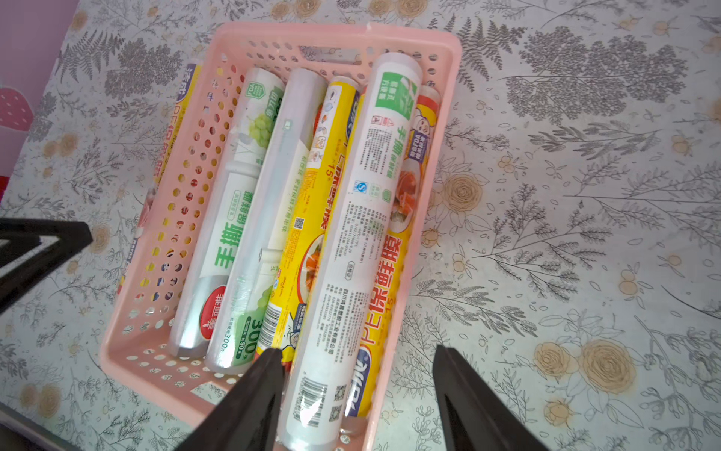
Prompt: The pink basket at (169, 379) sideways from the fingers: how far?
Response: 168mm left

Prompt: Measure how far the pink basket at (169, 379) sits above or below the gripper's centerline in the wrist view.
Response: 131mm down

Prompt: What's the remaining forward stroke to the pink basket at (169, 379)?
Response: roughly 79mm

